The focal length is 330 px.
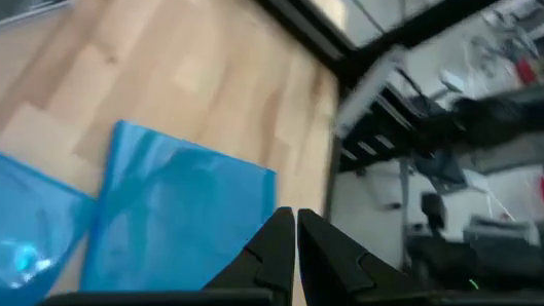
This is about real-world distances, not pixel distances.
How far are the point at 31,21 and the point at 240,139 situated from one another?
20.4 cm

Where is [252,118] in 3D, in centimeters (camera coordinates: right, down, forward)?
(-2.2, -3.9, 38.3)

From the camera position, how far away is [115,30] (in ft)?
0.985

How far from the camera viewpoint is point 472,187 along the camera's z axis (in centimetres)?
171.7

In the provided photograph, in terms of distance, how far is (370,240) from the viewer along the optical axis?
193.9cm

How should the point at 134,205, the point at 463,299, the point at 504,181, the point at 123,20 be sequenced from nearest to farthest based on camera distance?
the point at 463,299
the point at 134,205
the point at 123,20
the point at 504,181

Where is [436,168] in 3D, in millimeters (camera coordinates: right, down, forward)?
(892, 87, 1809)

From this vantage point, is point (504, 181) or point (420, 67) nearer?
point (420, 67)

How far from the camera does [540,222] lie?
176.2cm

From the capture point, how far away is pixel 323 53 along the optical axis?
1.660 ft

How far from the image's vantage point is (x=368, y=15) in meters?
2.754

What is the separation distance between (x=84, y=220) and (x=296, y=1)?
407 millimetres

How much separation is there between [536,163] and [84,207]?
216.6cm

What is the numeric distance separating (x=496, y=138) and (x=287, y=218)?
0.601m

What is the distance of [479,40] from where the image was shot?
16.108ft

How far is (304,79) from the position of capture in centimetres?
47.4

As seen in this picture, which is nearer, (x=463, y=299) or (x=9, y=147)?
(x=463, y=299)

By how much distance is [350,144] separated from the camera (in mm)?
656

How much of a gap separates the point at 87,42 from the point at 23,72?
0.058 m

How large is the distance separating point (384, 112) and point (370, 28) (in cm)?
241.8

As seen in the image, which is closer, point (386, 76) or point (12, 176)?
point (12, 176)

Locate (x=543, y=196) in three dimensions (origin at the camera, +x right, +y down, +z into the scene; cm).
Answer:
(418.2, 67.4, 511.0)

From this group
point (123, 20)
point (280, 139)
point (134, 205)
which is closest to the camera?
point (134, 205)
